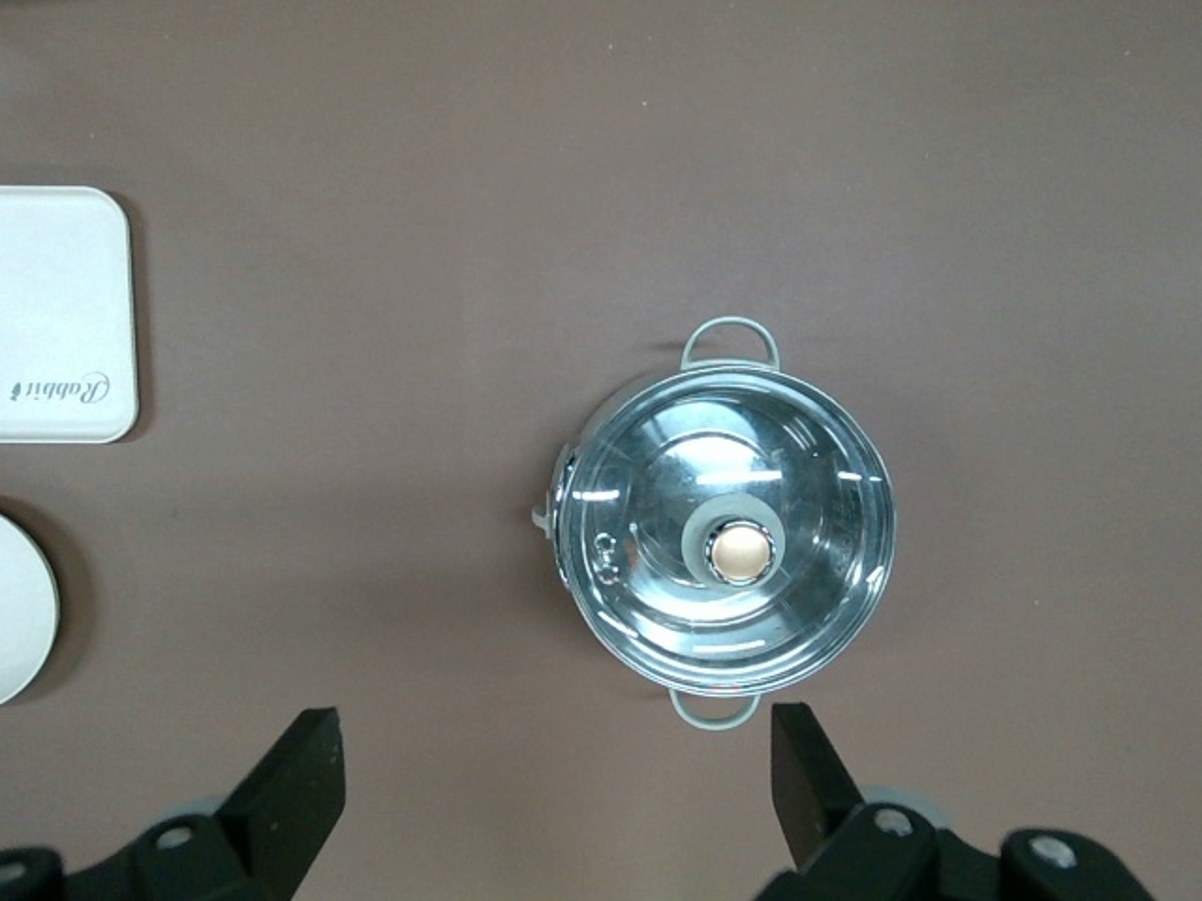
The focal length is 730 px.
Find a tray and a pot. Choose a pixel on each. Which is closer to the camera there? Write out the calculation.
Tray: at (66, 316), depth: about 62.9 cm
Pot: at (731, 541), depth: about 48.0 cm
Comparison: 48.0 < 62.9
Closer to the camera: pot
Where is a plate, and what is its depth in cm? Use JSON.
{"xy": [23, 609], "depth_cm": 64.4}
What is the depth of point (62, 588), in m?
0.657
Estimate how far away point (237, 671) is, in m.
0.665
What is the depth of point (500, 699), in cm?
66.9
